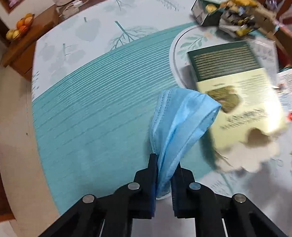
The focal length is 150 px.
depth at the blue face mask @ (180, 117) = 0.10 m
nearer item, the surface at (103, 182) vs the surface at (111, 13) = the surface at (103, 182)
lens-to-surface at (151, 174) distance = 0.09 m
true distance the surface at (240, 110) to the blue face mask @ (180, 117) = 0.08 m
